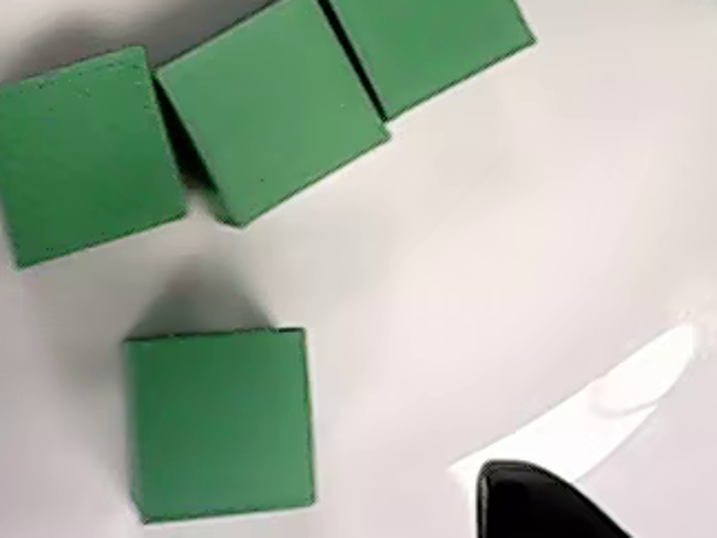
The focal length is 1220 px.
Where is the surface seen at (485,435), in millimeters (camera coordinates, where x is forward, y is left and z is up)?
(182, -19, -25)

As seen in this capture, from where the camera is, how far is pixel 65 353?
168 millimetres

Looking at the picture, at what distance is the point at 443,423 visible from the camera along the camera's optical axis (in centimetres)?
18.0

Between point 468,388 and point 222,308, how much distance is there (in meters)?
0.039

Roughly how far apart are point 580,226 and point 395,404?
0.040 meters

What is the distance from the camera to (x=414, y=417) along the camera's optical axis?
0.588 feet

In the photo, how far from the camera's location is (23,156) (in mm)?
144

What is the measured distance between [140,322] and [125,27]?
0.042 meters

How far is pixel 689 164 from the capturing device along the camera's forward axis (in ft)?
0.625

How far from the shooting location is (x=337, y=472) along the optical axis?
0.176 metres

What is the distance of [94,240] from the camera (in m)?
0.147

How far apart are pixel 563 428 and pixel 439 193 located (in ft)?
0.136

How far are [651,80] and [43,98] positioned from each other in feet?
0.317

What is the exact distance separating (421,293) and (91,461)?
54 mm

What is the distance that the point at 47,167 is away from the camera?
145mm

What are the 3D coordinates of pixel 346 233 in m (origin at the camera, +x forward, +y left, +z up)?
(0.176, 0.002, 0.005)

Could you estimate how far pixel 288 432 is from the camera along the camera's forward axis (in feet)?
0.508

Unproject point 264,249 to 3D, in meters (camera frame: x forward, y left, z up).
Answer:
(0.174, 0.013, 0.003)
